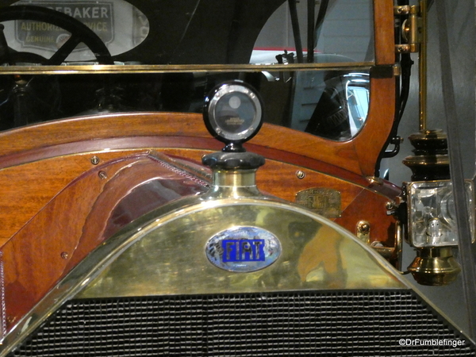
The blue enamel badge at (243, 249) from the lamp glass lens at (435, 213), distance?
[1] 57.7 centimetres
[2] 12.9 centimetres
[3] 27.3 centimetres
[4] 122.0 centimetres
[1]
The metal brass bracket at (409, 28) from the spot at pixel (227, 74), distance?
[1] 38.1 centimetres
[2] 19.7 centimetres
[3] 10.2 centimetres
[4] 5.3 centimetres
[1]
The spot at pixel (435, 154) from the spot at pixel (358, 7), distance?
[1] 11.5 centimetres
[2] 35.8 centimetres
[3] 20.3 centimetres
[2]
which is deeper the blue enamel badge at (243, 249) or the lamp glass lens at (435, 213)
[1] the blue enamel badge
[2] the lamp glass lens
[2]
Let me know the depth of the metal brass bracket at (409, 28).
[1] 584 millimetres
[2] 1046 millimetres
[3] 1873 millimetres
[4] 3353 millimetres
[3]
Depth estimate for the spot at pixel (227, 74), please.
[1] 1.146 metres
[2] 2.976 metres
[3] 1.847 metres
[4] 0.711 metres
[3]
